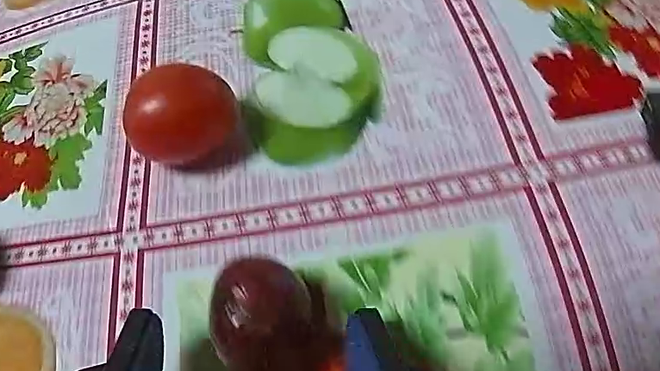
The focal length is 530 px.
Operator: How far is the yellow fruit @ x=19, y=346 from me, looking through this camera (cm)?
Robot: 14.5 cm
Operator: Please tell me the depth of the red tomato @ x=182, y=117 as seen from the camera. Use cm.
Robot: 15.4 cm
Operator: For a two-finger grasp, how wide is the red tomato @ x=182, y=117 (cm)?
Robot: 3.6 cm
